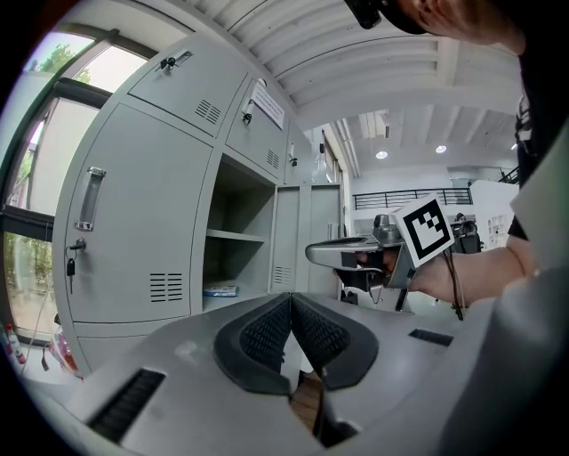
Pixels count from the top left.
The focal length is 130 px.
What's the difference between how far pixel (310, 151) is and how far the packet at (220, 289) is from the camera? Tell me briefly.
Roughly 17.3 inches.
Pixel (217, 130) or pixel (302, 202), which one's closer? Tell me briefly.
Going with pixel (217, 130).
How far is the packet at (220, 289) to pixel (243, 232)? Tell me briefly.
Somewhere around 11.7 inches.
